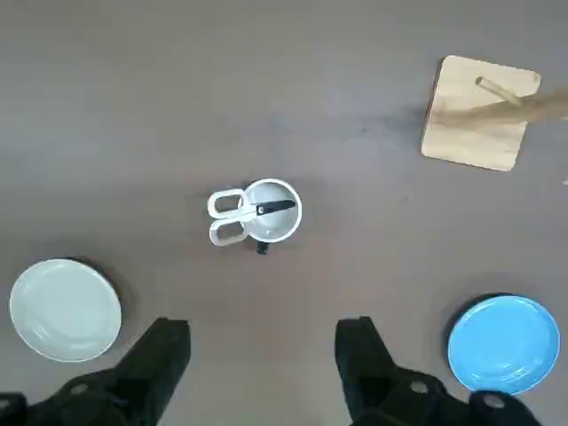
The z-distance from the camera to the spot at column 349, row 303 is 62.7 cm.
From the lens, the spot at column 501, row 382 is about 63.4 cm away.
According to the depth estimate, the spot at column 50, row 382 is 66.4 cm from the camera.
